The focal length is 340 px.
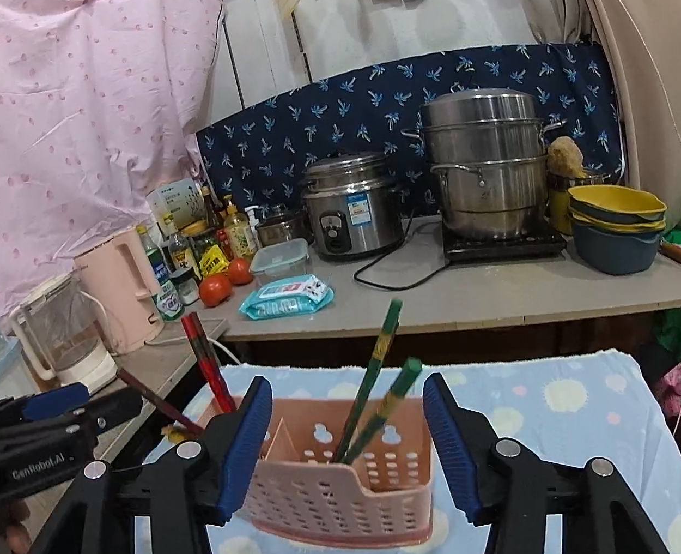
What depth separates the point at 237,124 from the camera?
1.06 meters

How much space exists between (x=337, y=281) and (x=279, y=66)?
0.85m

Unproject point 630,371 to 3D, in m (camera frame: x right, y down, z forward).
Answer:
(0.407, 0.124, 0.328)

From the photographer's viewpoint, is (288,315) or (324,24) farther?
(324,24)

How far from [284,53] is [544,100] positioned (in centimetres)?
88.2

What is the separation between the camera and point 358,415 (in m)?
0.23

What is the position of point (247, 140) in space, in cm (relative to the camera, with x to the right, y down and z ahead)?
(-32.7, -48.1, 108.7)

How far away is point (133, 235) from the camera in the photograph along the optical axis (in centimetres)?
57.4

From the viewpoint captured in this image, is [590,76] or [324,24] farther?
[324,24]

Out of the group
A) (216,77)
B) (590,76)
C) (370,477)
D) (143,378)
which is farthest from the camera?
(216,77)

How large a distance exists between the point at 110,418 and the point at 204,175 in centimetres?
122.3

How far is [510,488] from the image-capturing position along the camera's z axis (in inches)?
2.24

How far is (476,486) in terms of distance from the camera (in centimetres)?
6.3

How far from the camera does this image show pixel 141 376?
20.18 inches

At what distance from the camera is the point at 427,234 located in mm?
936

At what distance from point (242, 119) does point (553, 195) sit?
100.0cm

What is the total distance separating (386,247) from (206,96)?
0.94 metres

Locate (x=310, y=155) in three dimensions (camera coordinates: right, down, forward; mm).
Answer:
(-98, -401, 1060)

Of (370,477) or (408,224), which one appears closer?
(370,477)

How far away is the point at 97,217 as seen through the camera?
28.78 inches

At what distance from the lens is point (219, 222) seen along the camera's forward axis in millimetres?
1059

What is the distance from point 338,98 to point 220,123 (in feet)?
1.44

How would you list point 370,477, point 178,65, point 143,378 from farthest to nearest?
point 178,65 > point 143,378 > point 370,477
